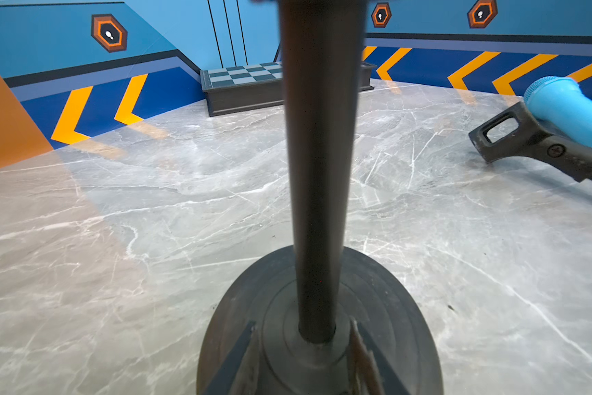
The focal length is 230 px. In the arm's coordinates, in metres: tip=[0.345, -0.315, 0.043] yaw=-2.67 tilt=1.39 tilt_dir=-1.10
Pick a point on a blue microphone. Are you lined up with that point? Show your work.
Blue microphone: pixel (557, 101)
Spot straight below the gripper: (305, 331)
Gap right in the picture ≈ 0.312 m
Gap up in the picture ≈ 0.248 m
Picture right, in the arm's axes = (cos(yaw), sin(yaw)) = (cos(-2.67), sin(-2.67)) = (-0.891, -0.454)
Picture up, in the arm's axes = (-sin(yaw), cos(yaw)) = (0.454, -0.891)
Move = gap right * picture right + gap up * picture up = 0.312 * (-0.891, -0.454) + 0.248 * (0.454, -0.891) = (-0.165, -0.363) m
Target = tip + move = (0.345, -0.315) + (-0.165, -0.363) = (0.180, -0.678) m
Distance to move = sqrt((-0.165)^2 + (-0.363)^2) = 0.399 m
Lined up (within 0.02 m)? 0.399 >= 0.02, so no
